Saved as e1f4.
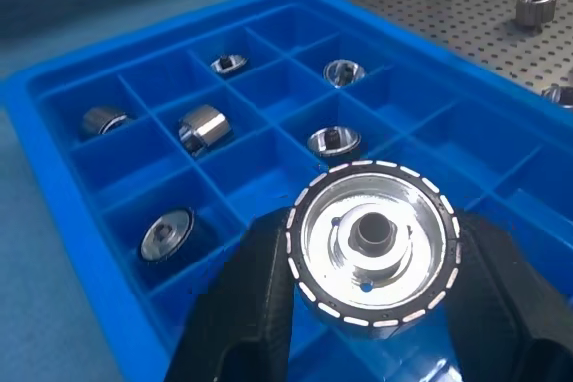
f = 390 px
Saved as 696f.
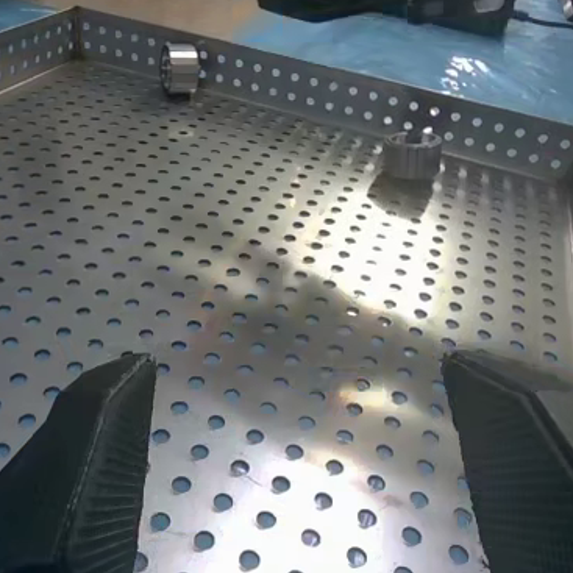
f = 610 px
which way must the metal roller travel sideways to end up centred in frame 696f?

right

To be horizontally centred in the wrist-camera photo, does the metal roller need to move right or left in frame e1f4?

left

